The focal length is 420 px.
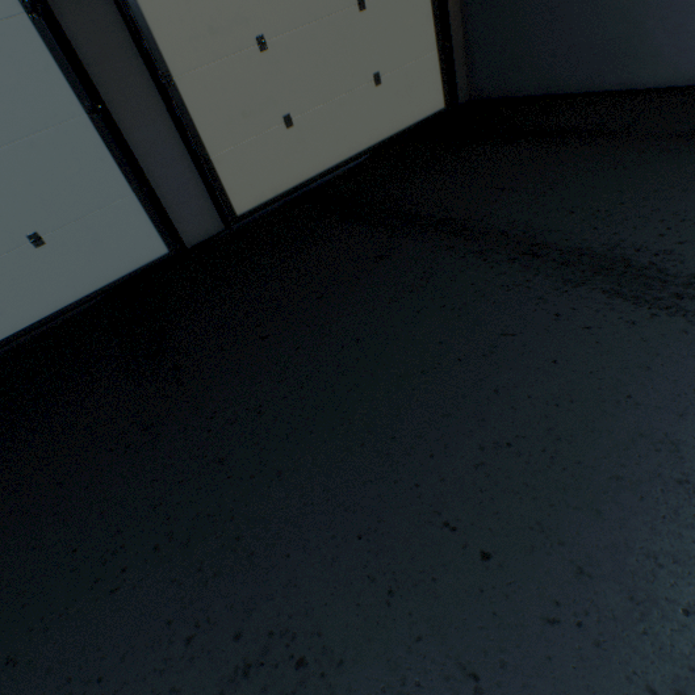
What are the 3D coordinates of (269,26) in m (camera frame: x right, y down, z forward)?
(-0.55, -2.25, 2.91)

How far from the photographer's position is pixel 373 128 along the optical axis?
12.0 ft

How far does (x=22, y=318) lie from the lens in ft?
9.10

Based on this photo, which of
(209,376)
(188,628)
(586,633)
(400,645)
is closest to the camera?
(586,633)

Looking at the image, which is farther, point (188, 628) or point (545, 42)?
point (545, 42)

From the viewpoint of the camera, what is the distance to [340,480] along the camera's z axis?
1248 millimetres

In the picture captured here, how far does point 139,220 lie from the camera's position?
2933mm

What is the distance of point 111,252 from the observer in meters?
2.91

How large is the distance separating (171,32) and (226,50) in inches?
14.2

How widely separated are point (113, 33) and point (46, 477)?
101 inches

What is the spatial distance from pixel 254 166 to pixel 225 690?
320cm

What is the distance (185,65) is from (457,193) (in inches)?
78.0

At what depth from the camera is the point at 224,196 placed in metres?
3.19

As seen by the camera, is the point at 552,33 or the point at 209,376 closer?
the point at 209,376

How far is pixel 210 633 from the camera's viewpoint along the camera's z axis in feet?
3.34

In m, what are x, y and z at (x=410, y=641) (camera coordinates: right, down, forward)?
(0.13, 0.62, 0.90)

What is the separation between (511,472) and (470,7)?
4.13 meters

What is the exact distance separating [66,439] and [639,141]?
3.28m

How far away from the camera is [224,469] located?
1403 mm

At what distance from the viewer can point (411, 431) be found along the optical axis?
1311mm

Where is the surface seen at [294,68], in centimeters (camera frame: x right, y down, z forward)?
(-40, -209, 311)

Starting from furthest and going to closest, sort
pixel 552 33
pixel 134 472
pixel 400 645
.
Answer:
pixel 552 33 → pixel 134 472 → pixel 400 645

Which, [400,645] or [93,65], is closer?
[400,645]
